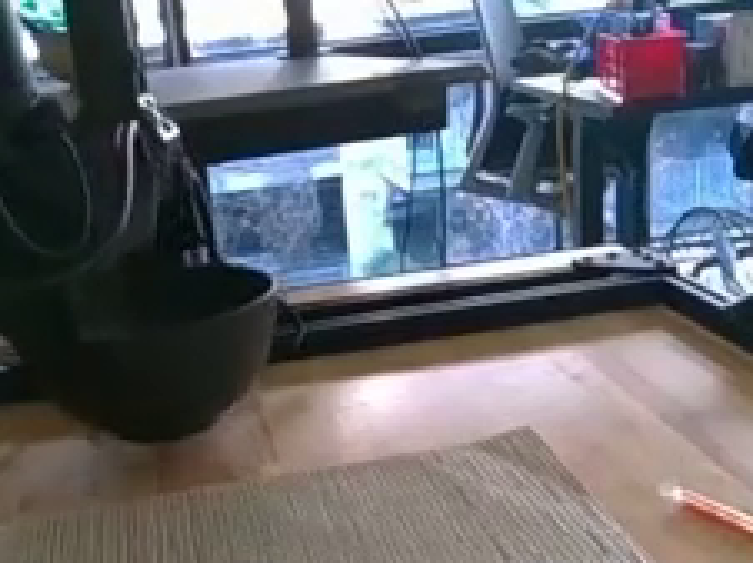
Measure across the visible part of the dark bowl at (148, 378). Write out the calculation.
Real size ~ 13.2 cm
Opposite edges: (59, 403), (275, 300)
Size in the image = sqrt((275 - 59)**2 + (403 - 300)**2) = 239 px
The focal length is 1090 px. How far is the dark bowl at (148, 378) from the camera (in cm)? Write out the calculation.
Distance from the camera = focal length * real size / size in the image = 1090 * 13.2 / 239 = 60.2 cm
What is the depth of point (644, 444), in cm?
57.2
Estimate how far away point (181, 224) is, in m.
0.696
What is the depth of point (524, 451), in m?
0.579
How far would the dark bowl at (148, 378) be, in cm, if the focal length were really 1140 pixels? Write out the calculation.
Distance from the camera = focal length * real size / size in the image = 1140 * 13.2 / 239 = 63.0 cm
